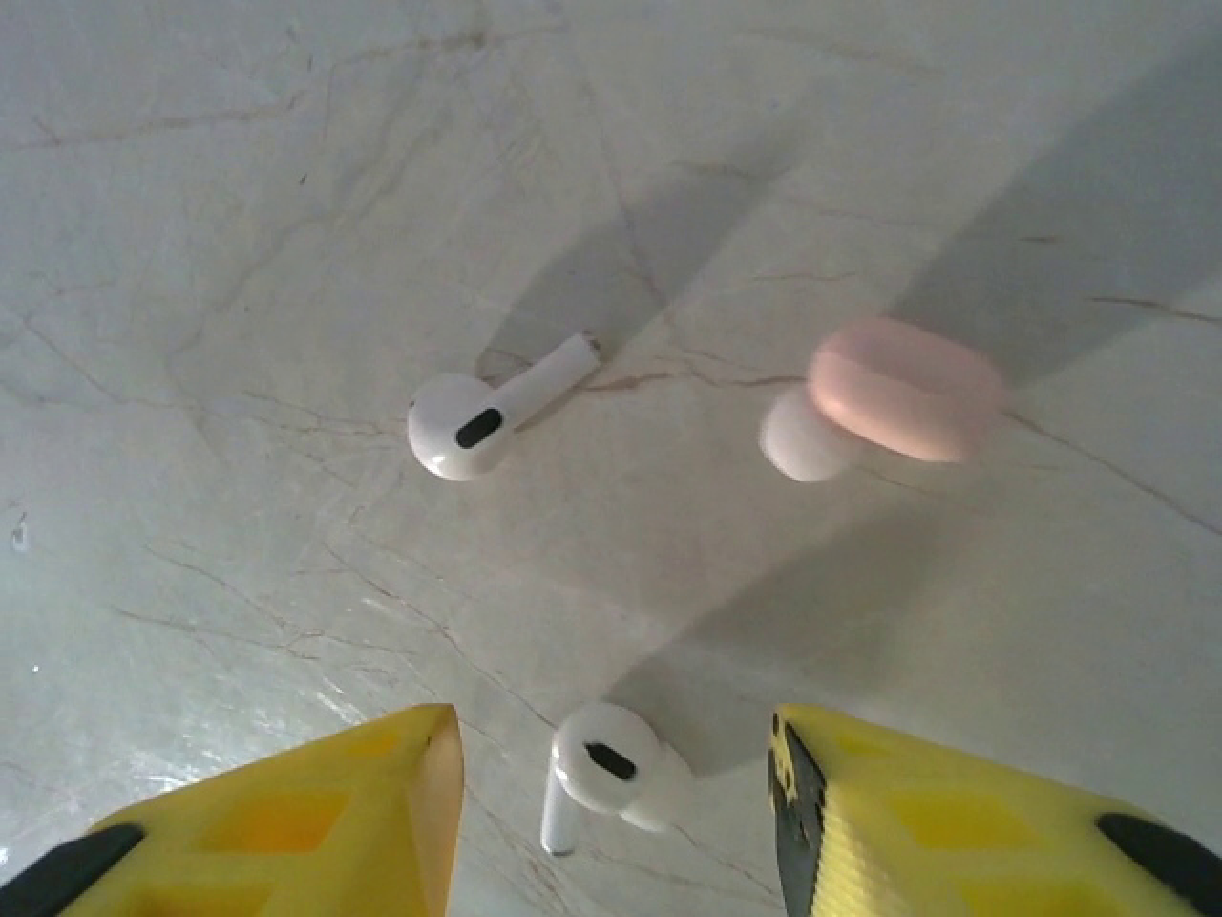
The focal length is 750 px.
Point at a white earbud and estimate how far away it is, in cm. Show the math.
Position in the image: (608, 761)
Endpoints: (549, 774), (691, 792)
Size in pixels = √((691 - 549)² + (792 - 774)²) = 143 px
Physical size ≈ 2.4 cm
Depth = focal length × physical size / size in pixels = 750 × 2.4 / 143 = 12.6 cm
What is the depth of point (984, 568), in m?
0.096
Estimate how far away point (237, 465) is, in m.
0.144
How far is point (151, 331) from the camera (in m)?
0.146
